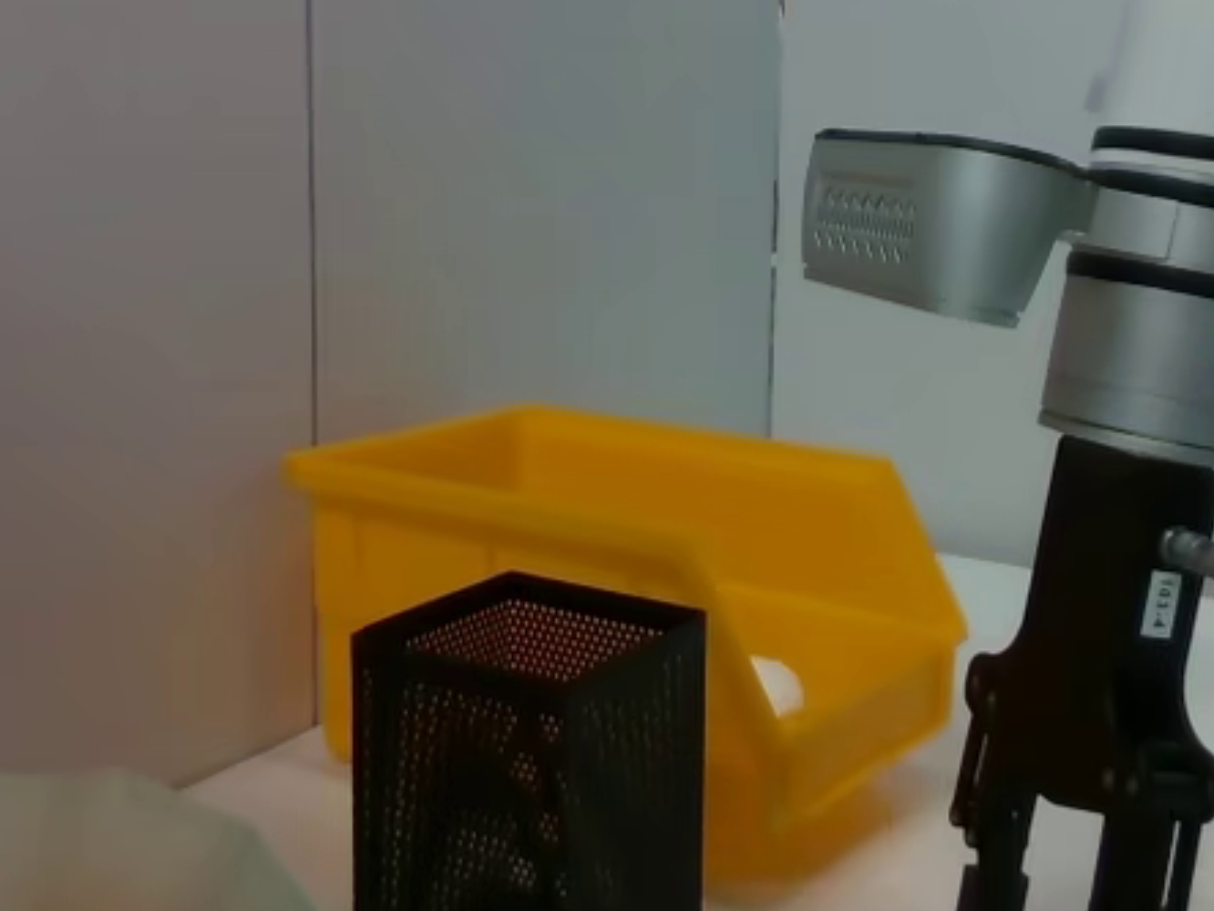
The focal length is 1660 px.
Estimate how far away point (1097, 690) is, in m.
0.414
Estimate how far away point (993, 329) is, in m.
0.949
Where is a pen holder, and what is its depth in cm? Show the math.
Pixel: (529, 709)
Edges: (354, 779), (701, 779)
Apparent span = 701 - 354 = 347 px
True span ~ 9.6 cm
Distance = focal length * true span / apparent span = 1660 * 9.6 / 347 = 45.9 cm
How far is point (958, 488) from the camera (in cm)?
96.9
